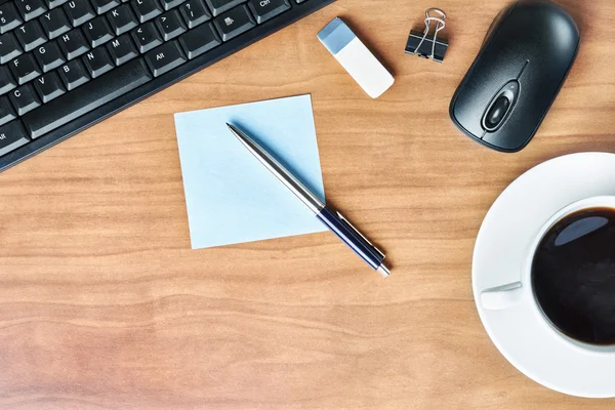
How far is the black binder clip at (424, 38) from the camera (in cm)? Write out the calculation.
Opposite edges: (437, 8), (423, 58)
Actual size across the line of sight ≈ 5.0 cm
Size in pixels = √((437 - 423)² + (58 - 8)²) = 52 px
Focal length ≈ 590 px
Distance = focal length × actual size / size in pixels = 590 × 5.0 / 52 = 56.7 cm
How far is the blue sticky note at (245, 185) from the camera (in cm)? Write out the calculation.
Opposite edges: (182, 185), (321, 164)
Actual size across the line of sight ≈ 13.8 cm
Size in pixels = √((321 - 182)² + (185 - 164)²) = 141 px
Distance = focal length × actual size / size in pixels = 590 × 13.8 / 141 = 57.7 cm
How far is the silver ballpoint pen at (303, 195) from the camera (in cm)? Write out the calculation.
Opposite edges: (228, 122), (390, 273)
Actual size across the line of sight ≈ 21.4 cm
Size in pixels = √((390 - 228)² + (273 - 122)²) = 221 px
Distance = focal length × actual size / size in pixels = 590 × 21.4 / 221 = 57.1 cm
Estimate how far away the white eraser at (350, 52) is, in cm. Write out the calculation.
Opposite edges: (326, 25), (385, 91)
Actual size across the line of sight ≈ 8.6 cm
Size in pixels = √((385 - 326)² + (91 - 25)²) = 89 px
Distance = focal length × actual size / size in pixels = 590 × 8.6 / 89 = 57.0 cm
